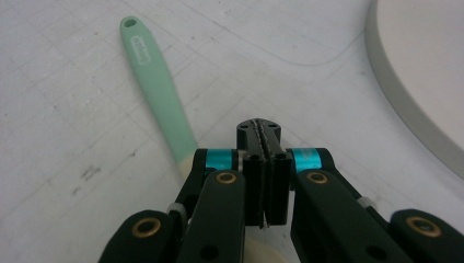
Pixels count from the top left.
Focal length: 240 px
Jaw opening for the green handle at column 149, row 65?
1.6 centimeters
